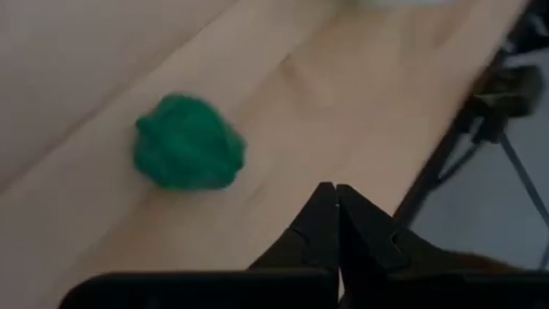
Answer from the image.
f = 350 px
Which of these two is further from the camera: the spot at pixel x=469, y=43, the spot at pixel x=288, y=169? Return JSON.
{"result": "spot at pixel x=469, y=43"}
What depth would a depth sensor at the camera report for the spot at pixel x=278, y=10? In millimeters, please. Roughly is fine. Return JSON.
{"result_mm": 237}
Can you tell how far the spot at pixel x=350, y=299 is from the camera? In millimeters, please. Roughly is fine. Return JSON.
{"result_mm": 82}
